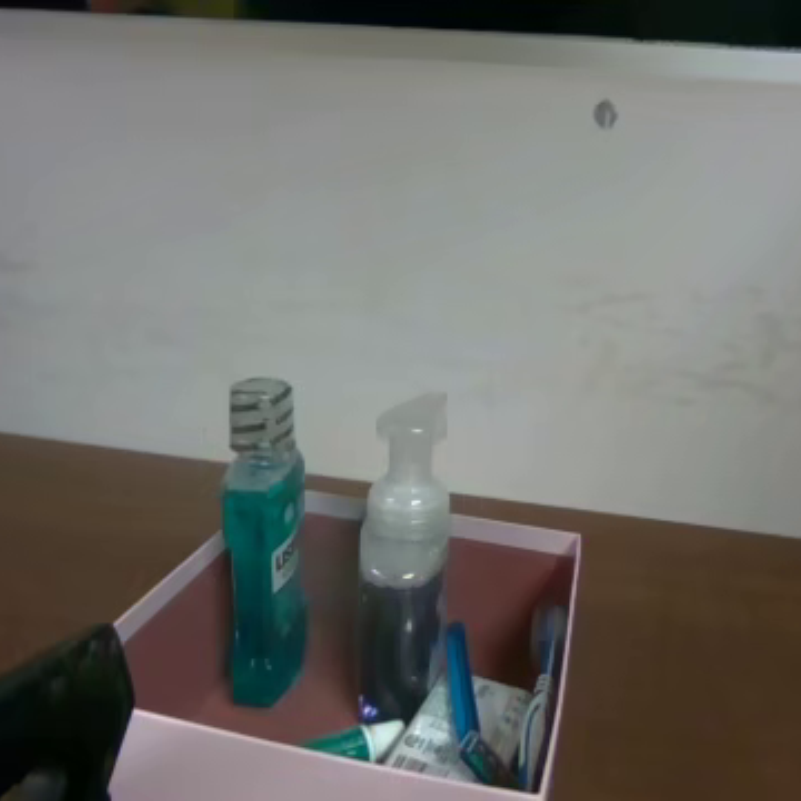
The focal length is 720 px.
> Ignoring left-right and up-down, how far ahead of the fingers along the approach axis is the box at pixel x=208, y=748?
11 centimeters or so.
> Ignoring left-right and up-down, how far ahead of the fingers along the approach axis is the teal bottle?
23 centimeters or so.
> Q: Based on the wrist camera image, which vertical direction must the end effector shift to point directly at the box?
Down, toward the box.
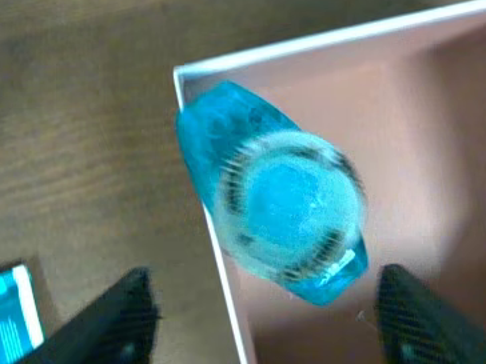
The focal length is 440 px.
> Ignoring left-right and up-down, how far ahead of the fingers along the approach axis is the box at pixel x=470, y=95?
19 centimeters or so.
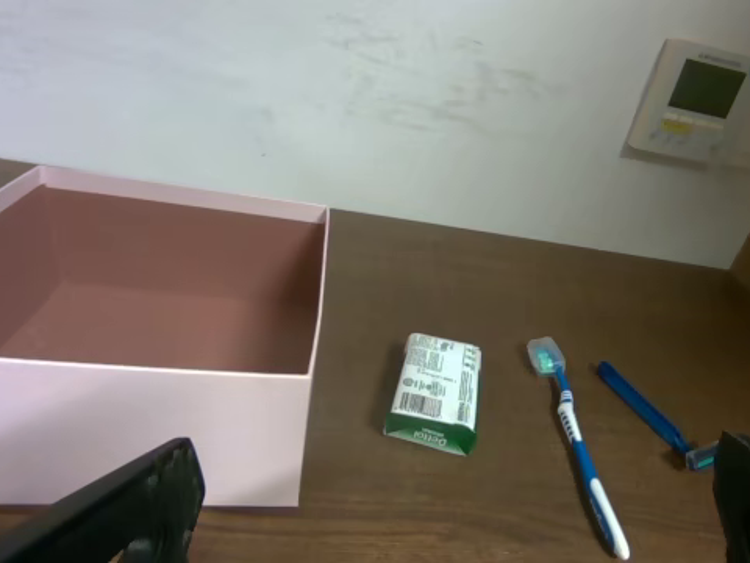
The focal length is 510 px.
> Ignoring left-right and up-down, how far ahead of the fingers along the approach axis is the box at pixel x=138, y=286?
28 centimeters or so.
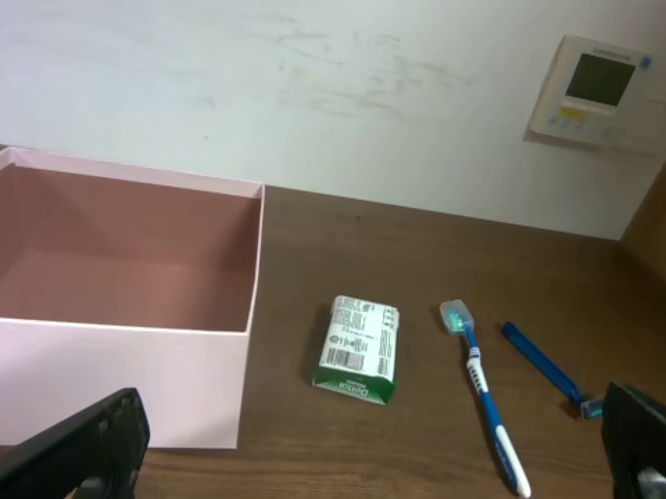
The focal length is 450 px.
> Ignoring left-right and up-down, how far ahead of the fingers along the approach axis is the box at pixel x=90, y=255?
28 centimeters or so.
